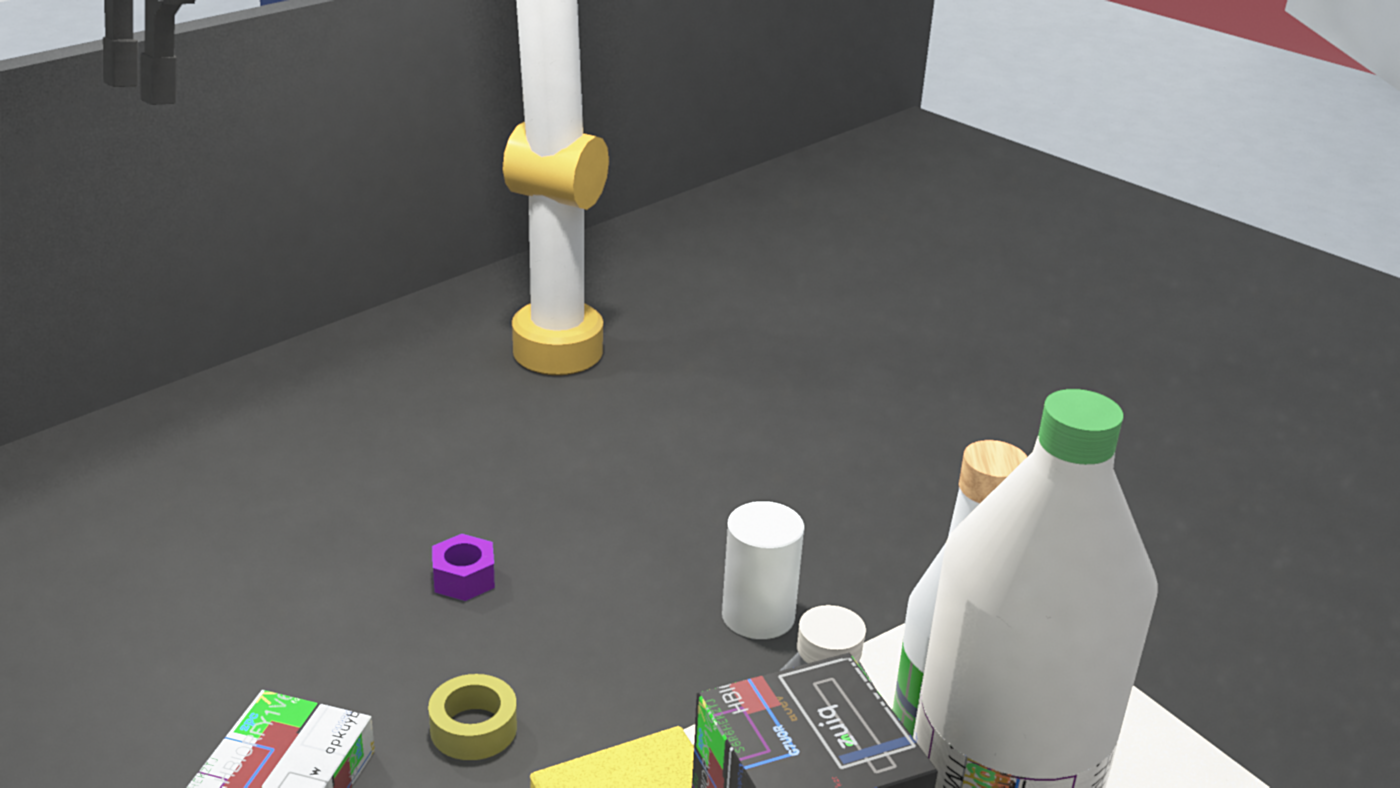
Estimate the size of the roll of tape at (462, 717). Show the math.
Physical span ≈ 4.8 cm
Endpoints: (429, 717), (516, 717)
Span in pixels = 516 - 429 = 87 px
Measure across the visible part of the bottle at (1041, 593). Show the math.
Physical span ≈ 8.5 cm
Endpoints: (940, 577), (1152, 612)
Span in pixels = √((1152 - 940)² + (612 - 577)²) = 215 px
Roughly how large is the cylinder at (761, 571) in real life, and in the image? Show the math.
Physical span ≈ 8.6 cm
Endpoints: (757, 638), (767, 502)
Span in pixels = √((767 - 757)² + (638 - 502)²) = 136 px
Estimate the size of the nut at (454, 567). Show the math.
Physical span ≈ 3.8 cm
Endpoints: (433, 569), (493, 565)
Span in pixels = √((493 - 433)² + (569 - 565)²) = 60 px
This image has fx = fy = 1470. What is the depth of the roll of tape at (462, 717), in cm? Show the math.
Distance = focal length × physical span / span in pixels = 1470 × 4.8 / 87 = 81.1 cm
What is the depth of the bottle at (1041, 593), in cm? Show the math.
Distance = focal length × physical span / span in pixels = 1470 × 8.5 / 215 = 58.1 cm
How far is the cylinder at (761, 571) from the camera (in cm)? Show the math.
Distance = focal length × physical span / span in pixels = 1470 × 8.6 / 136 = 93.0 cm
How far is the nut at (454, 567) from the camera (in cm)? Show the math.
Distance = focal length × physical span / span in pixels = 1470 × 3.8 / 60 = 93.1 cm
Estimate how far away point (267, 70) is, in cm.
109.4
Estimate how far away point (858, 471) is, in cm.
108.1
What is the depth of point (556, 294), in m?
1.151
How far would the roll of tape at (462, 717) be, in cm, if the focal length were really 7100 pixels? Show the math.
Distance = focal length × physical span / span in pixels = 7100 × 4.8 / 87 = 391.7 cm
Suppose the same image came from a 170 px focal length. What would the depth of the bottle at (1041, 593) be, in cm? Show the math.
Distance = focal length × physical span / span in pixels = 170 × 8.5 / 215 = 6.7 cm
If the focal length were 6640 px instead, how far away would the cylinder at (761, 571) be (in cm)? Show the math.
Distance = focal length × physical span / span in pixels = 6640 × 8.6 / 136 = 419.9 cm
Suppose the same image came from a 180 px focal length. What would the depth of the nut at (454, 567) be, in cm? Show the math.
Distance = focal length × physical span / span in pixels = 180 × 3.8 / 60 = 11.4 cm
